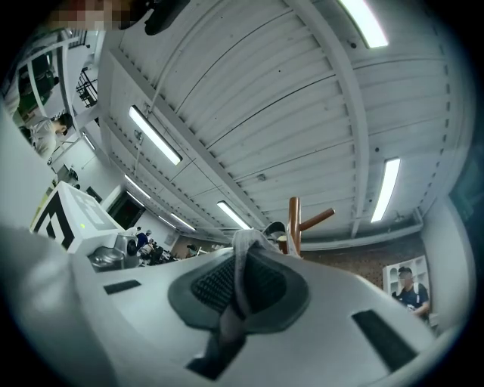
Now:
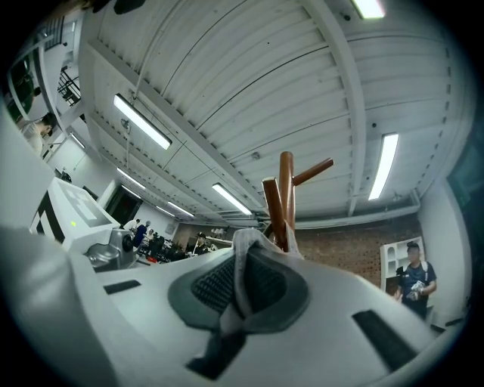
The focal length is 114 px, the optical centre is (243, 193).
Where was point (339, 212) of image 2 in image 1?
[342, 234]
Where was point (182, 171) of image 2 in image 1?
[189, 185]
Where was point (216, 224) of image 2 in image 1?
[217, 240]
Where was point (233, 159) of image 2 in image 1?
[239, 178]
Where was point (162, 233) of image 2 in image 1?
[161, 243]
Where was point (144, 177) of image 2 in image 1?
[150, 186]
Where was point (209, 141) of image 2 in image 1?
[218, 161]
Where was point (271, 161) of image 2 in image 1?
[276, 183]
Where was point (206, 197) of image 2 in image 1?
[209, 213]
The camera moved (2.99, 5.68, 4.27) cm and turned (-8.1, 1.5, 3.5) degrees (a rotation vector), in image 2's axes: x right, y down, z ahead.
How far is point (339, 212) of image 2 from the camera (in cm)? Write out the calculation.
In image 1: (342, 234)
Lens distortion: too large to triangulate
Depth by eye ≈ 237.0 cm
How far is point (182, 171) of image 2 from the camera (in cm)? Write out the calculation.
In image 1: (189, 185)
Lens distortion: too large to triangulate
Depth by eye ≈ 245.8 cm
